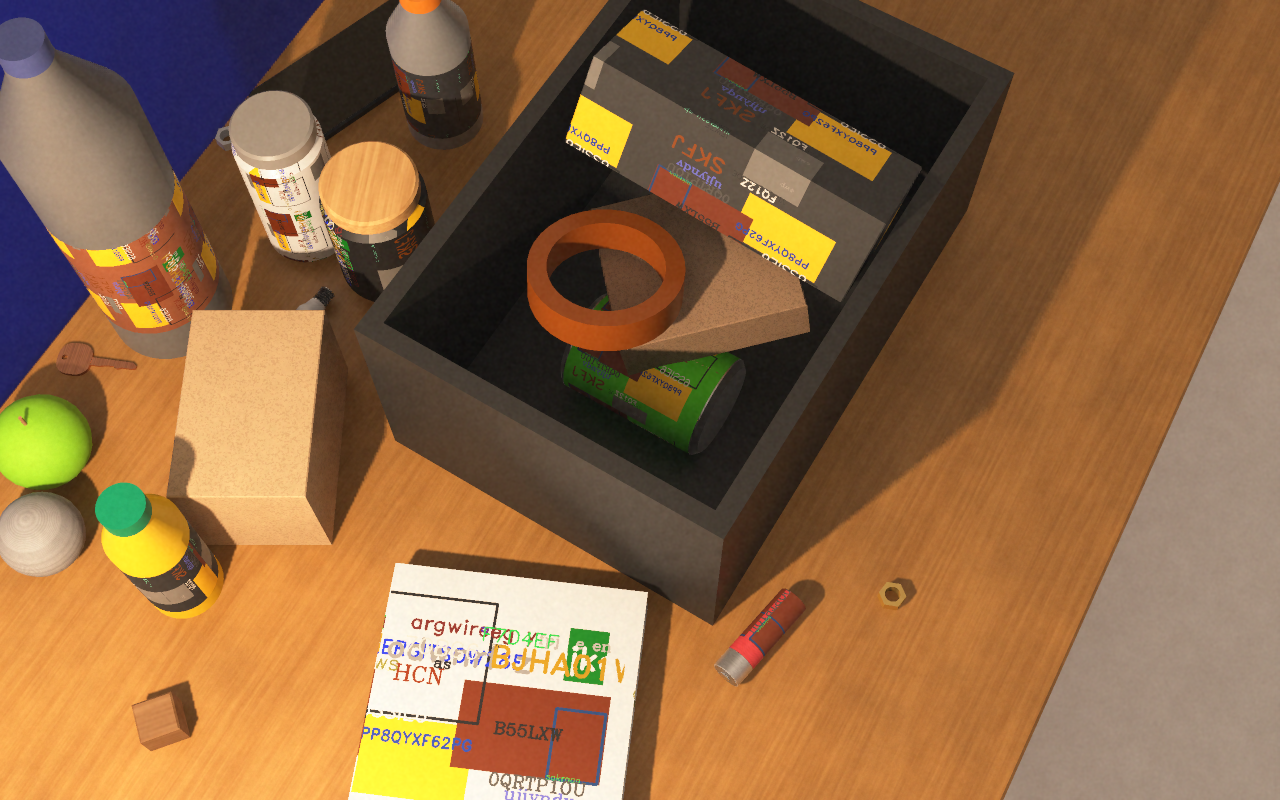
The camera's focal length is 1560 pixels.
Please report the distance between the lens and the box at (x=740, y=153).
Approx. 0.962 meters
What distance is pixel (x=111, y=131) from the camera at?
Approx. 0.921 meters
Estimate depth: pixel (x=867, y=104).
Approx. 1.118 meters
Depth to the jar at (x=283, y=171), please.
Approx. 1.054 meters
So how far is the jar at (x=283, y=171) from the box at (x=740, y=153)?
Approx. 0.317 meters
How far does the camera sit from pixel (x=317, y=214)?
Approx. 1.109 meters
